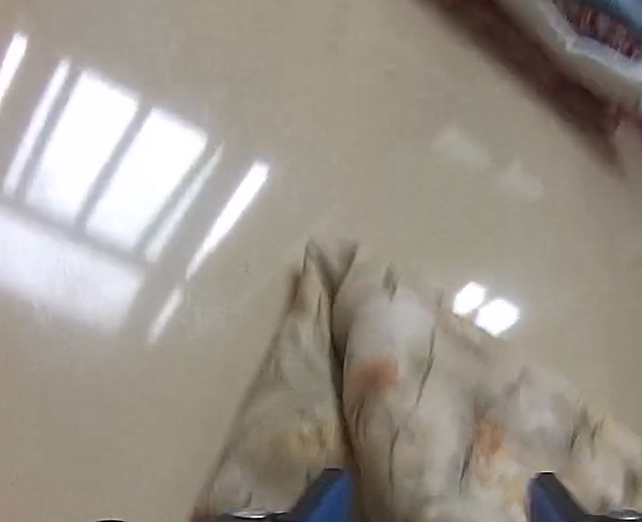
Query: whats closer to the camera the spot at (582, 10) or the spot at (165, 411)
Result: spot at (165, 411)
Query: the camera and the spot at (489, 169) less than 300 mm apart? Reply YES or NO.
Result: NO.
Query: At what distance from the camera does the spot at (114, 310) appear? Answer in mm. Digits only.
Result: 183
Query: How far does the spot at (624, 188) lie from the point of view of this shot? Answer in mm. Digits only.
Result: 557
Query: Which of the spot at (585, 192) and the spot at (19, 186) is the camera farther from?
Result: spot at (585, 192)
